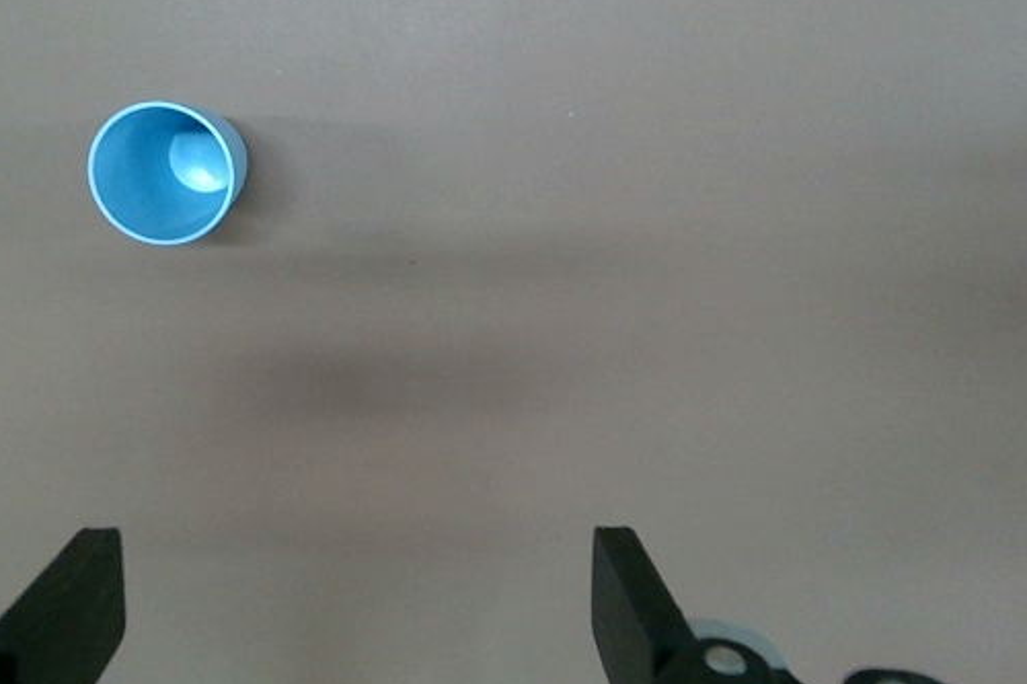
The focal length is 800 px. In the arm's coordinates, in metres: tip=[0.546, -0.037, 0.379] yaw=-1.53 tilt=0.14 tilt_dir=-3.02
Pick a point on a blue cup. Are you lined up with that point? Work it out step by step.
Blue cup: at (169, 163)
Going straight down, the gripper lands at: (388, 208)
Offset right in the image ≈ -0.142 m
Offset up in the image ≈ 0.035 m
Image right, in the arm's axes = (cos(yaw), sin(yaw)) = (cos(-1.53), sin(-1.53)) = (0.041, -0.999)
Image up, in the arm's axes = (-sin(yaw), cos(yaw)) = (0.999, 0.041)
Move = offset right · image right + offset up · image up = -0.142 · (0.041, -0.999) + 0.035 · (0.999, 0.041) = (0.029, 0.143) m
Target = tip + move = (0.546, -0.037) + (0.029, 0.143) = (0.575, 0.106) m
Length of the move = √(0.029² + 0.143²) = 0.146 m
Lined up (within 0.02 m)? 0.146 ≥ 0.02, so no
